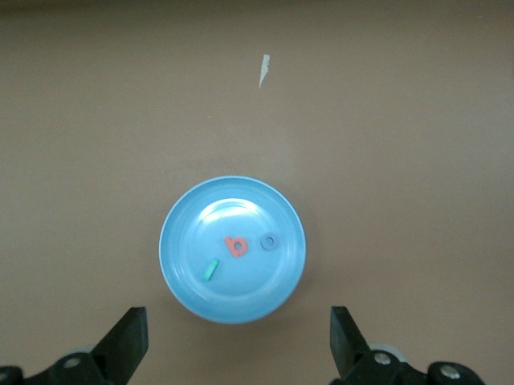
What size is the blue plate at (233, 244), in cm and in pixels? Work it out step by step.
Physical size ≈ 19.8 cm
Edges: (232, 176), (232, 322)
Apparent size = 322 − 176 = 146 px
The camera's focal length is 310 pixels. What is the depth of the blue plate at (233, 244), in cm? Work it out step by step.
Distance = focal length × physical size ÷ apparent size = 310 × 19.8 ÷ 146 = 42.0 cm
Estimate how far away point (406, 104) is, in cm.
48.1
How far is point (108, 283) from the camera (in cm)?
43.0
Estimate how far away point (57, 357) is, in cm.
41.7
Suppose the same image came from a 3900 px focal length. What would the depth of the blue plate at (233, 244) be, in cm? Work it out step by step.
Distance = focal length × physical size ÷ apparent size = 3900 × 19.8 ÷ 146 = 528.9 cm
